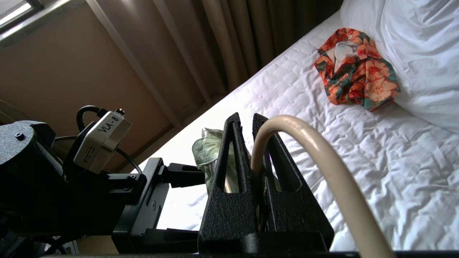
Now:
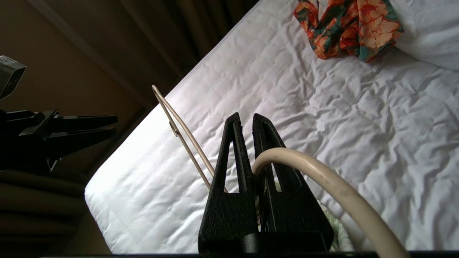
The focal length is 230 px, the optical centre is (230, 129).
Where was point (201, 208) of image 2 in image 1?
hidden
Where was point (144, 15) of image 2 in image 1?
[187, 47]
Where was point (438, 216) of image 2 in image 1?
[415, 244]
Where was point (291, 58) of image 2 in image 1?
[308, 100]
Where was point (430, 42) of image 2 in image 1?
[421, 103]
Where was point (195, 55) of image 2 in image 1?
[224, 86]
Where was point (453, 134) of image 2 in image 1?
[435, 179]
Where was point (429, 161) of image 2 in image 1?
[413, 199]
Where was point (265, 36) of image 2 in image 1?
[288, 79]
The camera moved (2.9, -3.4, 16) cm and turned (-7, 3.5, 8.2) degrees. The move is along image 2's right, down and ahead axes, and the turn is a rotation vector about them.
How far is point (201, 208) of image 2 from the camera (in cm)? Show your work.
Match in image 1: hidden, so can't triangulate
Depth by eye ≈ 66.7 cm
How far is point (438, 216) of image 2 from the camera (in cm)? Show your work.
Match in image 1: (415, 244)
Lens distortion: too large to triangulate
Depth by eye ≈ 50.0 cm
